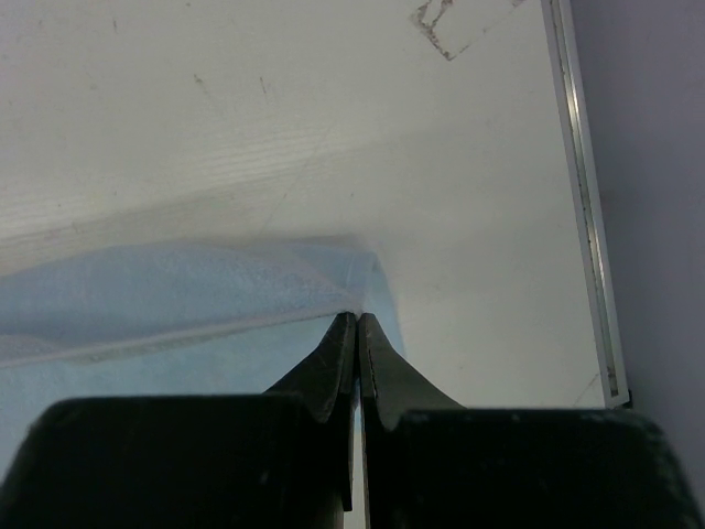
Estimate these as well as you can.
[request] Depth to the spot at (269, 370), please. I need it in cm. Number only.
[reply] 32.3
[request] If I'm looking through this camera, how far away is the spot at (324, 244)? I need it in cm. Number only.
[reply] 32.1
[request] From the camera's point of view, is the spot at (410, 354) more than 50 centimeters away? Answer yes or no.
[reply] No
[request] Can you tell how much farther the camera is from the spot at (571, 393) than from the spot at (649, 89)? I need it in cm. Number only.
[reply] 5.3
